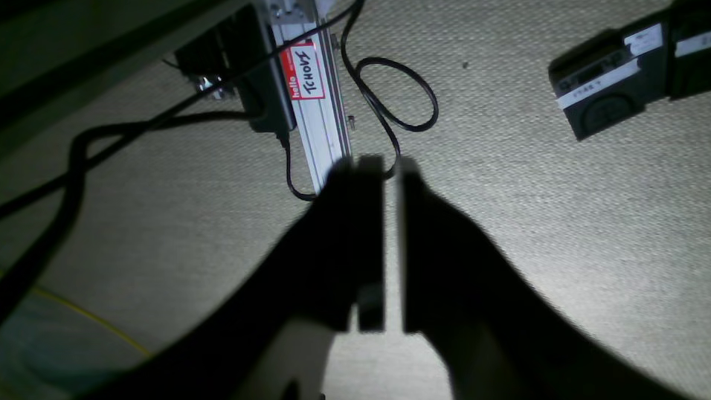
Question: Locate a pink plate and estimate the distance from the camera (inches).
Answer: pink plate not found

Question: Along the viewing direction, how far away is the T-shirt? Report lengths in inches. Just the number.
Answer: not in view

